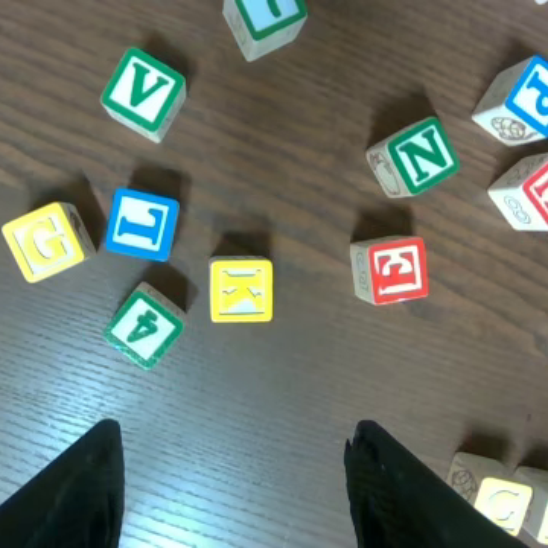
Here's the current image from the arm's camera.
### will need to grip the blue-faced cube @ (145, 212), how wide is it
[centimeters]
approximately 3.1 cm

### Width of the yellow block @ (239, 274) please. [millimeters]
approximately 30 mm

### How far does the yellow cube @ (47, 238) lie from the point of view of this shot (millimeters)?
approximately 232 mm

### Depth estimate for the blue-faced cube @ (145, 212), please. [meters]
approximately 0.234 m

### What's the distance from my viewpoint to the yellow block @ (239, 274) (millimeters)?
approximately 241 mm

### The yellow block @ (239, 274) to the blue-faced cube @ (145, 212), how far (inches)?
approximately 2.1 in

